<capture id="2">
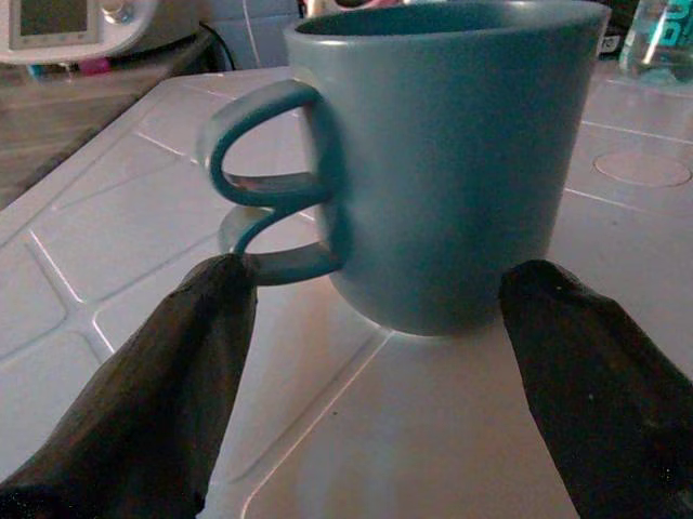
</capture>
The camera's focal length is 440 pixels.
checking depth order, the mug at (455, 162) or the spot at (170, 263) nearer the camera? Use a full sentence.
Checking the mug at (455, 162) against the spot at (170, 263), the one with less depth is the mug at (455, 162).
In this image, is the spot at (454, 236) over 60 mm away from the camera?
Yep
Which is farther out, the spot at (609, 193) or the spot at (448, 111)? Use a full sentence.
Measured from the camera, the farther of the spot at (609, 193) and the spot at (448, 111) is the spot at (609, 193).
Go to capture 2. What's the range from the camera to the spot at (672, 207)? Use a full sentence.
The spot at (672, 207) has a depth from the camera of 201 mm.
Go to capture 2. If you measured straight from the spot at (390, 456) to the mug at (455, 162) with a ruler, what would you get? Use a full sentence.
The mug at (455, 162) lies at a distance from the spot at (390, 456) of about 76 mm.
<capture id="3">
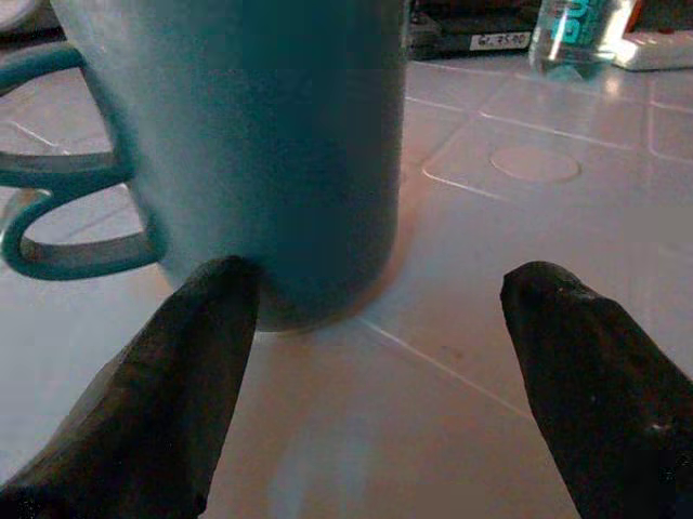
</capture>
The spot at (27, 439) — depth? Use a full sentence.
The spot at (27, 439) lies at roughly 105 mm from the camera.
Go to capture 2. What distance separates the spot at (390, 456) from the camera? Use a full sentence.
Seen from the camera, the spot at (390, 456) lies at a depth of 112 mm.
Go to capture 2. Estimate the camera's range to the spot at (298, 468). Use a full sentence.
The distance between the camera and the spot at (298, 468) comes out to 111 mm.
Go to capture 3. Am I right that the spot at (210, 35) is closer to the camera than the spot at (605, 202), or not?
Yep
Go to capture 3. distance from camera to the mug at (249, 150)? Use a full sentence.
The mug at (249, 150) sits 91 mm from the camera.
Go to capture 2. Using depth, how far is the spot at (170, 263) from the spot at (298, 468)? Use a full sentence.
The spot at (170, 263) and the spot at (298, 468) sit about 118 mm from each other.
